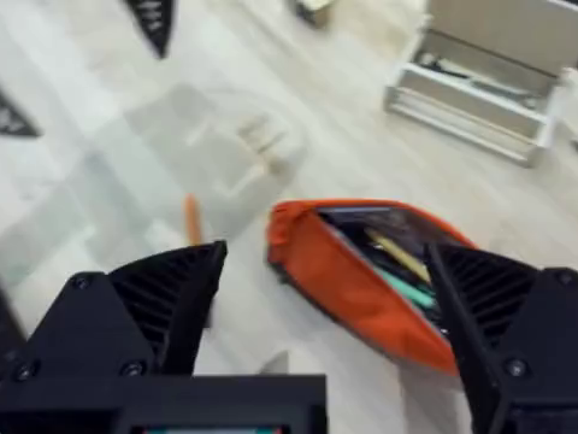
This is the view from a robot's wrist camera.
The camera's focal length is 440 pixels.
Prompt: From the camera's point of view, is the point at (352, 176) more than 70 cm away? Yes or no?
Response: no

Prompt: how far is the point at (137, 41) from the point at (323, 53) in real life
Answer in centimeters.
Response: 24.6

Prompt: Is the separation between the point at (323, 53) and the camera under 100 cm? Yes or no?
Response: yes

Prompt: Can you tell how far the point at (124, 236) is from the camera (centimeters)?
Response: 47.6

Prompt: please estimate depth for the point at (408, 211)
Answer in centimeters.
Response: 36.9

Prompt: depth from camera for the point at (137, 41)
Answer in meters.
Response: 0.596

